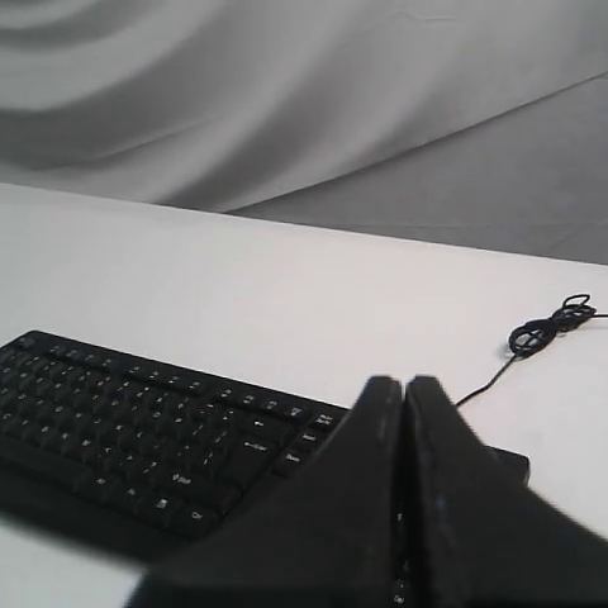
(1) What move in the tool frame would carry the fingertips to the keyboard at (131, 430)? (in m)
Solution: 0.173 metres left, 0.165 metres down, 0.258 metres forward
